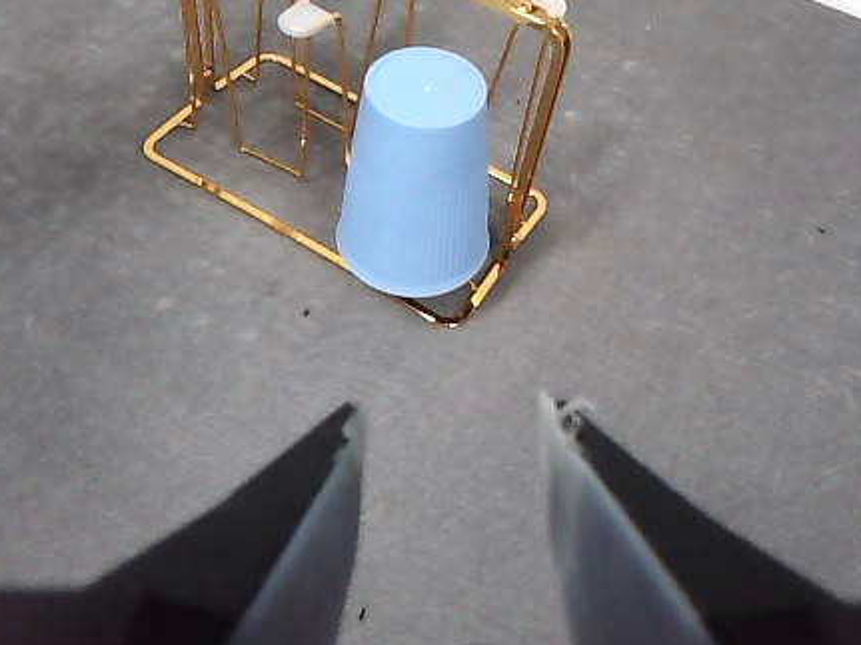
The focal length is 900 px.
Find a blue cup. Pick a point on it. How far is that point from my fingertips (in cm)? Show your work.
Where the fingertips would meet: pixel (468, 424), depth: about 13.4 cm
Blue cup: pixel (416, 198), depth: about 41.1 cm
Forward = object depth - fingertip depth = 41.1 - 13.4 = 27.7 cm
Right of the fingertips: about -2.4 cm
Down from the fingertips: about -5.0 cm
Total distance = sqrt(forward^2 + right^2 + down^2) = sqrt(27.7^2 + (-2.4)^2 + (-5.0)^2) = 28.2 cm
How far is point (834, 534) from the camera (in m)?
0.455
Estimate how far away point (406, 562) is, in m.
0.413
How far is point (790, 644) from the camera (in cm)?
6.2
